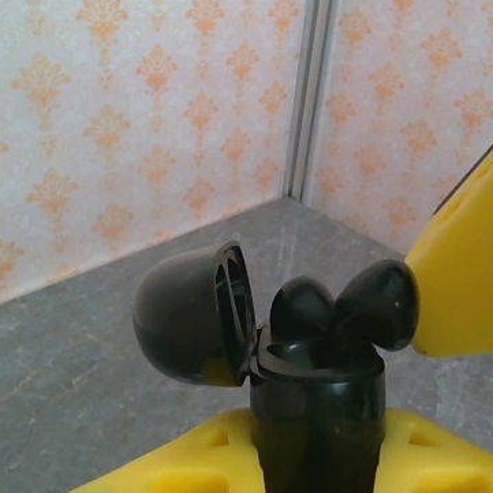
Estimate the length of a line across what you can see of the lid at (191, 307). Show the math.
Actual span: about 1.9 cm
Endpoints: (181, 254), (207, 384)
Apparent span = sqrt((207 - 181)^2 + (384 - 254)^2) = 133 px
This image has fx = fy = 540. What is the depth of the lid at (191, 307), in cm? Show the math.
Depth = focal length * actual span / apparent span = 540 * 1.9 / 133 = 7.7 cm
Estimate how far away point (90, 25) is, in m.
0.56
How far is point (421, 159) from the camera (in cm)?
78.6
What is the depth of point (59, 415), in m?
0.46
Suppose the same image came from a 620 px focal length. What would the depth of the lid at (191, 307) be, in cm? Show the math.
Depth = focal length * actual span / apparent span = 620 * 1.9 / 133 = 8.9 cm
